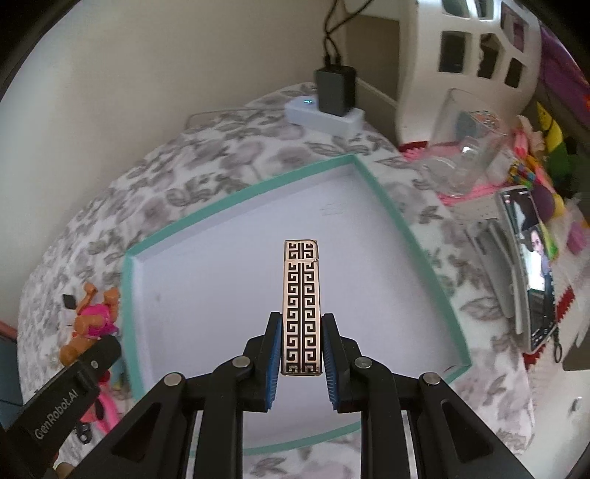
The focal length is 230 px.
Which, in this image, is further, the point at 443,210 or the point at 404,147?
the point at 404,147

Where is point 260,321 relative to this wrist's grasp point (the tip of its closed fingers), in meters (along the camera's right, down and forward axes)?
(-0.035, 0.018, 0.064)

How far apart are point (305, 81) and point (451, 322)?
0.53 metres

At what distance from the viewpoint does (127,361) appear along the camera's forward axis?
163 millimetres

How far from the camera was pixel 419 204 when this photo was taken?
0.22 meters

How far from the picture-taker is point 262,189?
0.23 meters

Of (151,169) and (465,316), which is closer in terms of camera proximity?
(465,316)

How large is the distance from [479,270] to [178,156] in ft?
1.53

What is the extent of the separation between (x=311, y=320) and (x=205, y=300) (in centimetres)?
14.0

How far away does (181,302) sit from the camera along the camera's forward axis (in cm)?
21.3

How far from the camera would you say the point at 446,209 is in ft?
0.69

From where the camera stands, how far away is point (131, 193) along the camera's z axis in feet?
1.05

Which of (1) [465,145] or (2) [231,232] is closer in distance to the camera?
(1) [465,145]

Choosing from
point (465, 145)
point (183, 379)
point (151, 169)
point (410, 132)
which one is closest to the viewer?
point (183, 379)

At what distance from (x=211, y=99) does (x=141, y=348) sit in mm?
463

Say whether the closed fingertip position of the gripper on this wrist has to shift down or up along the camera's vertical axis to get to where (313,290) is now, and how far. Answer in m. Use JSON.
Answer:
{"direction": "up", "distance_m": 0.020}

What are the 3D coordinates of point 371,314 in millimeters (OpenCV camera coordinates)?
(60, 46, 180)

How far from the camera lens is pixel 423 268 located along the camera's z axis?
171 millimetres

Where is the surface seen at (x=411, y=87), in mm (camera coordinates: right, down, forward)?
(135, -206, 188)

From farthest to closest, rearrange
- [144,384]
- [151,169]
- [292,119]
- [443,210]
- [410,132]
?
[151,169], [292,119], [410,132], [443,210], [144,384]

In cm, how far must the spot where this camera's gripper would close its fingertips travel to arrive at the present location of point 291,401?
8.5

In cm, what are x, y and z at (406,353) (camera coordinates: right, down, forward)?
(8.8, 7.8, 16.1)

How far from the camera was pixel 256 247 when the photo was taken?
0.22 metres

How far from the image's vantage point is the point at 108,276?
242 mm

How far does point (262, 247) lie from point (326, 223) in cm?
6.8

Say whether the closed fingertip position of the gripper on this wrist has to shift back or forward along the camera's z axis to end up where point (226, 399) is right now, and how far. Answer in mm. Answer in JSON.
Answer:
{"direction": "back", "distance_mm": 72}

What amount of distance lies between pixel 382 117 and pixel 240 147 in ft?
0.85
